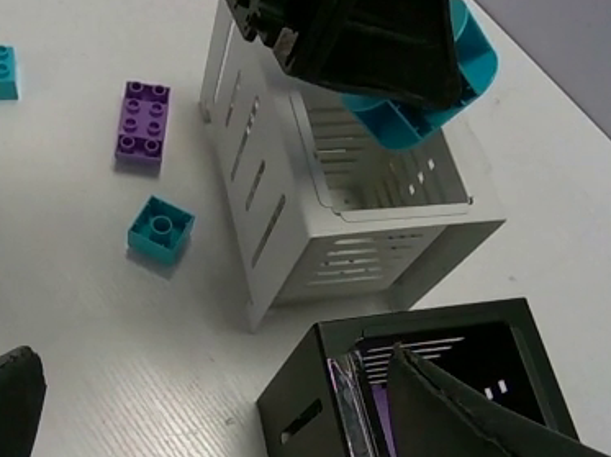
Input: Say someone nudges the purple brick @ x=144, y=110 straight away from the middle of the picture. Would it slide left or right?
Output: left
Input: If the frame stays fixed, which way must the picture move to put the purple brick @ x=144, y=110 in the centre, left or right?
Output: right
